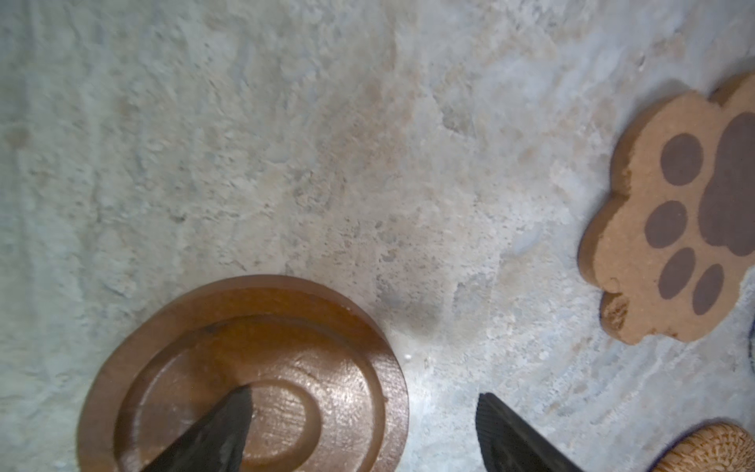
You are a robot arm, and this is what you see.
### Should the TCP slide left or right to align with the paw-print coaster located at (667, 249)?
right

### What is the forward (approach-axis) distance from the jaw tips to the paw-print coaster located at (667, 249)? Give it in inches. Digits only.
1.8

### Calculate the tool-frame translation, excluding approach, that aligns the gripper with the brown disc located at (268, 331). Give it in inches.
left: 1.3, then up: 0.9

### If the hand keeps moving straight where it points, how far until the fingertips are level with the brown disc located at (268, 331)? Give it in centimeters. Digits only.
0.7

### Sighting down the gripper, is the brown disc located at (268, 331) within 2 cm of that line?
no

